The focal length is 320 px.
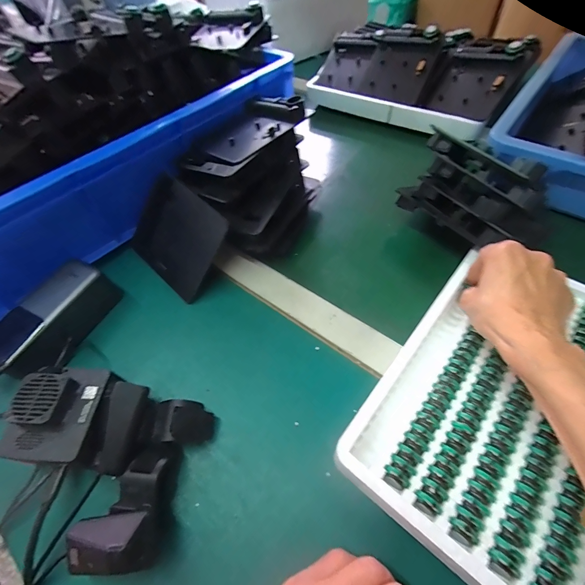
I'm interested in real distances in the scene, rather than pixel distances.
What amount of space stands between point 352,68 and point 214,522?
28.55 inches

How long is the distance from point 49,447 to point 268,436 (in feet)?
0.577

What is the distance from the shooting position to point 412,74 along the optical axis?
539 mm

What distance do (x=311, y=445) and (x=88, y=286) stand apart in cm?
28.3

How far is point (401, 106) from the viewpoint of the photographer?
0.535m

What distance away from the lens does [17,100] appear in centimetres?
32.1

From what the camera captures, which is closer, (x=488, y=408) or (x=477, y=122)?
(x=488, y=408)

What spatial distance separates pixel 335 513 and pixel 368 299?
244 mm

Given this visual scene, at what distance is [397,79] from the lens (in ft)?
1.795

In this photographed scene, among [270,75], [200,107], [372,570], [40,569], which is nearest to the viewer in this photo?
[372,570]

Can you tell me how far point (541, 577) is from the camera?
0.646 feet

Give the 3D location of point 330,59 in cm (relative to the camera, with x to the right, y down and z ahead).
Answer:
(7.6, -46.0, 62.8)

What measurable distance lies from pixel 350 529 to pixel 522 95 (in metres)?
0.563

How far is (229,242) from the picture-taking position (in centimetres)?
35.3

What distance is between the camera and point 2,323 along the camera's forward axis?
326mm

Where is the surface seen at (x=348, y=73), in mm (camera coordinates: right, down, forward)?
(106, -416, 604)

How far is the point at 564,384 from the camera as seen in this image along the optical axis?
0.601 feet

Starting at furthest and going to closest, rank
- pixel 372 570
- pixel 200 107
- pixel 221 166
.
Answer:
1. pixel 200 107
2. pixel 221 166
3. pixel 372 570

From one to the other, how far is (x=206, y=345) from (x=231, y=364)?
3.8 cm

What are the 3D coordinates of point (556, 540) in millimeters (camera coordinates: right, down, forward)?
(170, 160, 206)

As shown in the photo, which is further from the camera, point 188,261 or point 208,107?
point 208,107

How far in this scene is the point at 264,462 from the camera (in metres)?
0.273

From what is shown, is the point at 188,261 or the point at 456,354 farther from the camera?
the point at 188,261
